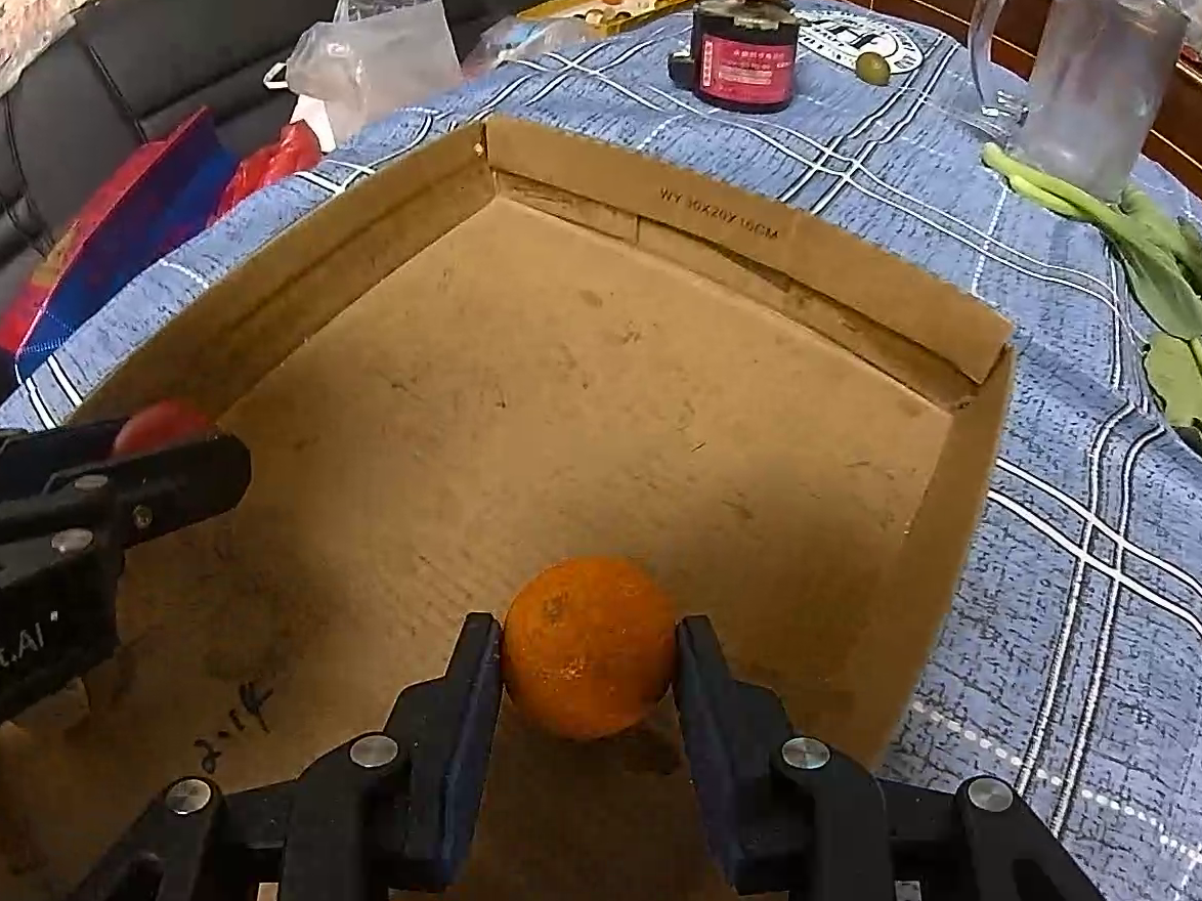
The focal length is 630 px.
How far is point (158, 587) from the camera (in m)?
0.149
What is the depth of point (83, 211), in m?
0.533
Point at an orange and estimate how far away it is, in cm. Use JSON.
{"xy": [588, 655], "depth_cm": 10.5}
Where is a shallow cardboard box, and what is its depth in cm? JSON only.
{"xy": [537, 346], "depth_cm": 19.2}
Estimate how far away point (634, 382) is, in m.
0.182
